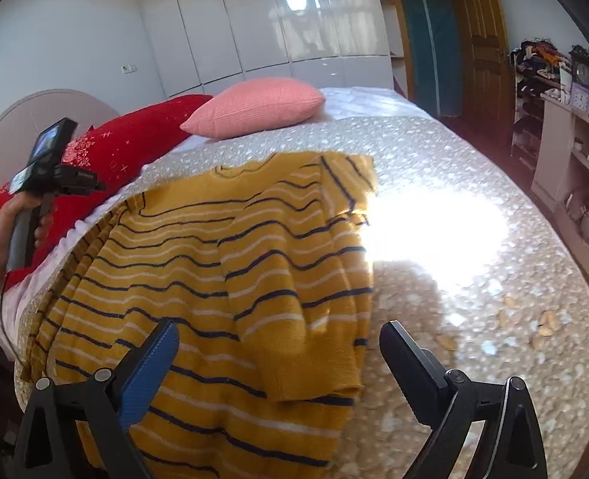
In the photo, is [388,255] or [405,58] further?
[405,58]

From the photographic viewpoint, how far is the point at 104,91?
1.216 metres

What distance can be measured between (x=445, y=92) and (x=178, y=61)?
3.005 meters

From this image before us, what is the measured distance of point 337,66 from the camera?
5.611 feet

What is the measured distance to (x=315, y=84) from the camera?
1.826 m

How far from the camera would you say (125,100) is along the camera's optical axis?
4.777 feet

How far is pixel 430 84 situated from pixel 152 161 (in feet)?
10.208

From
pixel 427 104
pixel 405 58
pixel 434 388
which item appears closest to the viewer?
pixel 434 388

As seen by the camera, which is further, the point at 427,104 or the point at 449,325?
the point at 427,104

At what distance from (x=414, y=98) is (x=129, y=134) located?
2870mm

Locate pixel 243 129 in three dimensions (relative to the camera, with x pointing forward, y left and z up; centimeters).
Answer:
(65.1, 14.2, 31.5)

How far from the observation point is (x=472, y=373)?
135 mm

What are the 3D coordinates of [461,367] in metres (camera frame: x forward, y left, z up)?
(0.143, -0.132, -0.096)

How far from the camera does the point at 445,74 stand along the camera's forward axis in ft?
6.987

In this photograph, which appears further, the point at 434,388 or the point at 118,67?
the point at 118,67

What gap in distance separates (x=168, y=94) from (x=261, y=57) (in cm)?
99.5

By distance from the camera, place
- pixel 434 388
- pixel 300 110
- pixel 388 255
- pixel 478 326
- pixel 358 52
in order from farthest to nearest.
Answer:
1. pixel 358 52
2. pixel 300 110
3. pixel 388 255
4. pixel 478 326
5. pixel 434 388

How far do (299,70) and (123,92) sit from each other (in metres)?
1.489

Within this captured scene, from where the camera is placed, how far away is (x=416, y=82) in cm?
223.8

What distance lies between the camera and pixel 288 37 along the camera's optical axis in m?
1.589

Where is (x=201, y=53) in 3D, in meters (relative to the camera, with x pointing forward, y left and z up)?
(1.695, 0.813, 1.716)

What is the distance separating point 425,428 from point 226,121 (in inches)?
30.04

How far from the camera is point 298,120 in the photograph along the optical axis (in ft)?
2.092
